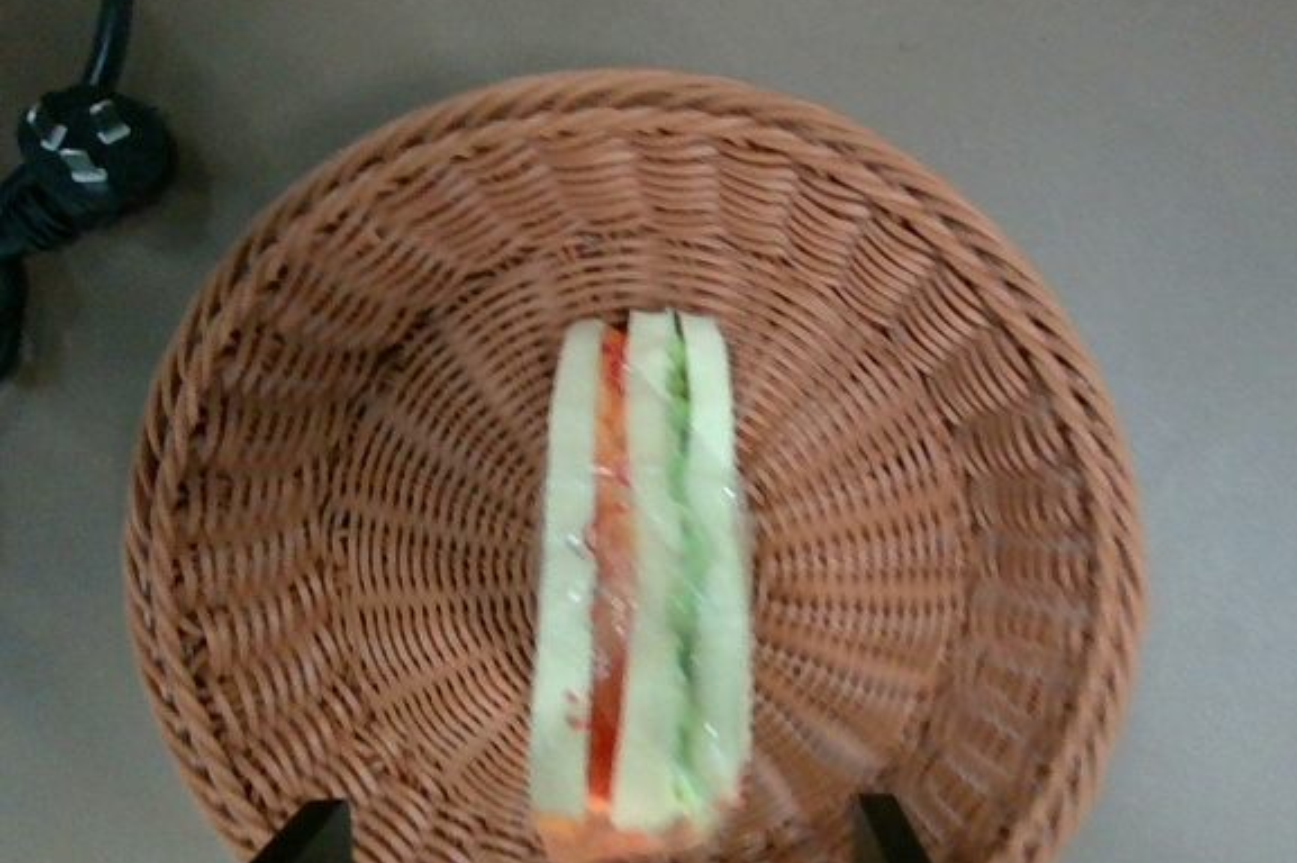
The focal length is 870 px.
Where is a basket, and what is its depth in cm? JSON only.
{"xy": [340, 475], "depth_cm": 28.5}
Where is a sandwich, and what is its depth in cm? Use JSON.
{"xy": [641, 585], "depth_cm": 20.2}
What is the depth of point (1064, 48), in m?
0.270
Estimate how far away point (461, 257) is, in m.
0.268
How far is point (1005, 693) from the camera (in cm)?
27.1
